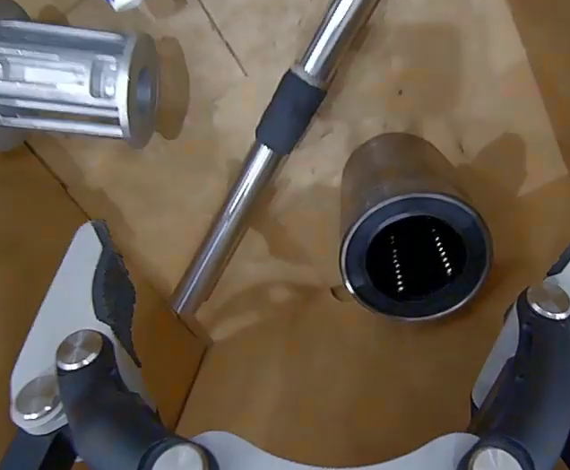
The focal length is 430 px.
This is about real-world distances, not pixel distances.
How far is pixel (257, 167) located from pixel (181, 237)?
It's about 7.0 cm.
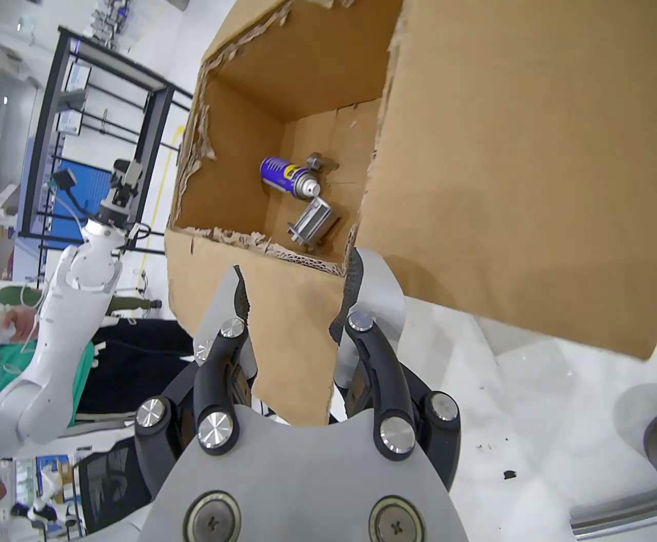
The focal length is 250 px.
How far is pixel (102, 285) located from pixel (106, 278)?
It's about 1.6 cm.
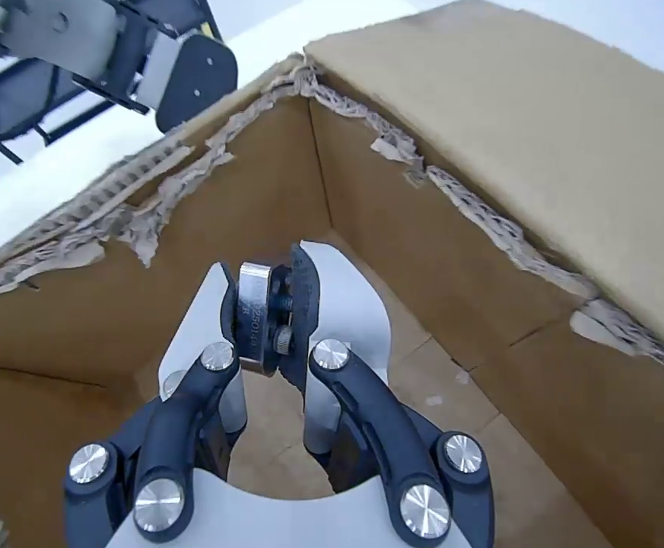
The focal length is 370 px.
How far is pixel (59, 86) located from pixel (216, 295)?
It's about 132.0 cm.
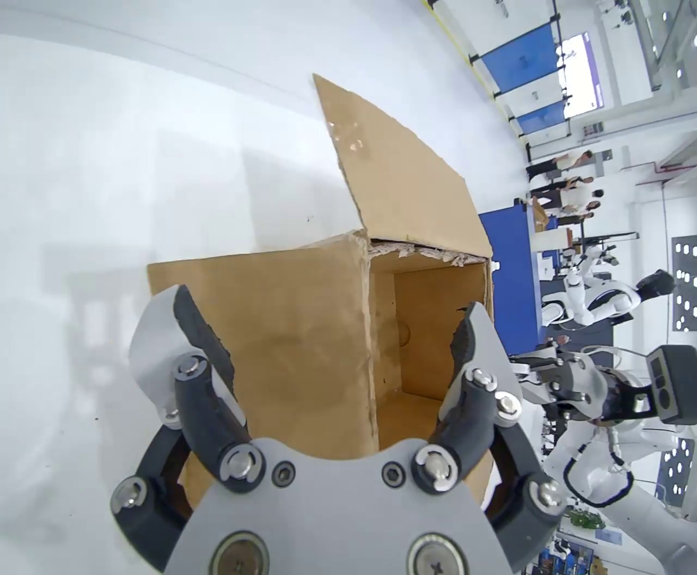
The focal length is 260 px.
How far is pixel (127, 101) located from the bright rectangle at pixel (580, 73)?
It's about 731.4 cm.
